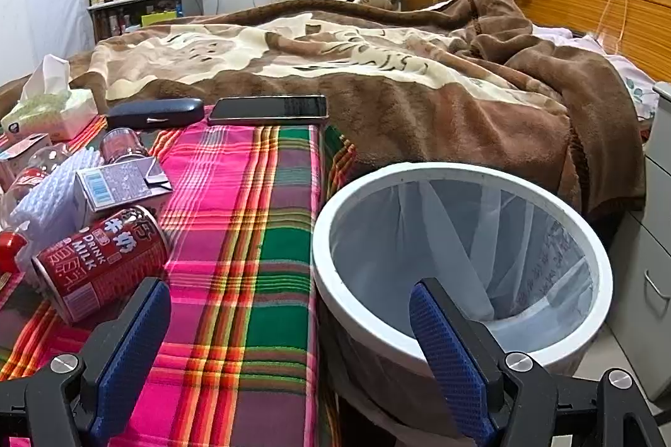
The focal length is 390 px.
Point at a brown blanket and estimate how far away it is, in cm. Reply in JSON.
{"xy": [461, 84], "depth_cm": 69.2}
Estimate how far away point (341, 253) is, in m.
0.30
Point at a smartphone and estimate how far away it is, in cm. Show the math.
Pixel: (301, 110)
Edges: (212, 111), (327, 109)
Apparent size = √((327 - 212)² + (111 - 109)²) = 115 px
Real size ≈ 15.3 cm
Depth = focal length × real size / apparent size = 390 × 15.3 / 115 = 51.9 cm
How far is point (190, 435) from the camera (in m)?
0.16
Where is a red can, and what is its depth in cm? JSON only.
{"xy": [101, 263], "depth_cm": 21.1}
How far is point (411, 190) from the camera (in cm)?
36.1
